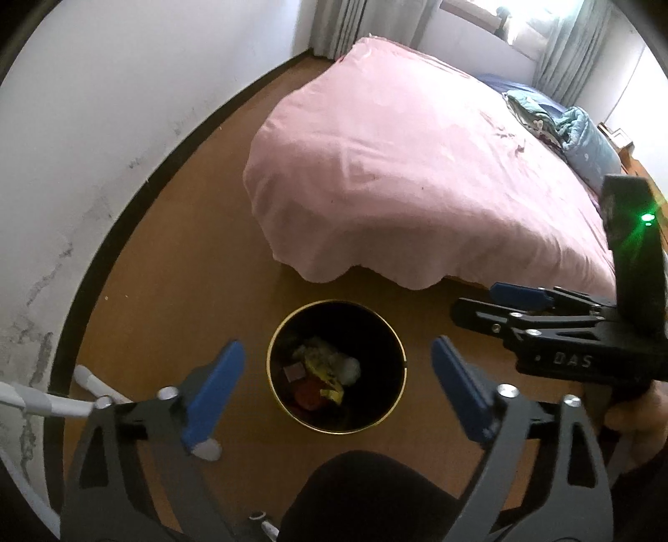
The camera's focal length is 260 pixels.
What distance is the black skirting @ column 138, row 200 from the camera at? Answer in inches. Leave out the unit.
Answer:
26.5
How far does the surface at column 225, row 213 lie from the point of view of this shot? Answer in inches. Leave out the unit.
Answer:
31.1
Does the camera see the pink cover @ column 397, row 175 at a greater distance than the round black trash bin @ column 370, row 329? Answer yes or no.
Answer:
no
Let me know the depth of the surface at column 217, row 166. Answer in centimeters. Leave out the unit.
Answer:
89.3
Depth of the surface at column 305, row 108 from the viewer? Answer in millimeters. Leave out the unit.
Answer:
451
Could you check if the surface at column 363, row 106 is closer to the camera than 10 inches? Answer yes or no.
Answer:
no
